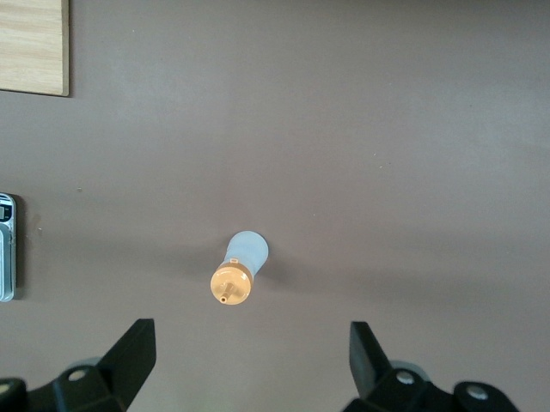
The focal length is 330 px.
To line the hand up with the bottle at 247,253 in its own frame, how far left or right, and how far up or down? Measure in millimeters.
Shift 30 mm left and 46 mm down.
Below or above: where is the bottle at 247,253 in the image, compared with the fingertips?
The bottle at 247,253 appears above the fingertips in the image.
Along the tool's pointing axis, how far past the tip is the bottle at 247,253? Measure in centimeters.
Around 32.2 cm to go.
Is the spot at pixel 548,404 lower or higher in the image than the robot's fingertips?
In the image, the spot at pixel 548,404 appears lower than the robot's fingertips.
